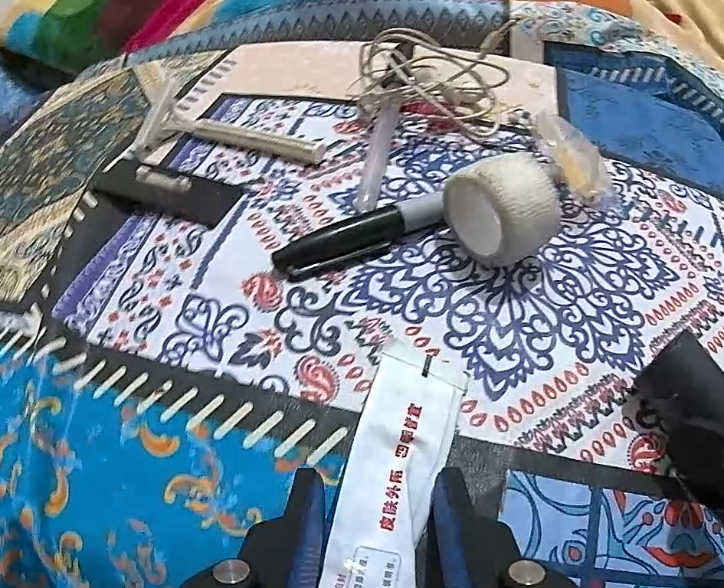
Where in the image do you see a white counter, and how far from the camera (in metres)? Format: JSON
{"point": null, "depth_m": null}
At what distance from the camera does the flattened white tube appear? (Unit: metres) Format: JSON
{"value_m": 0.11}
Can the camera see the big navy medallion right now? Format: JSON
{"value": true}
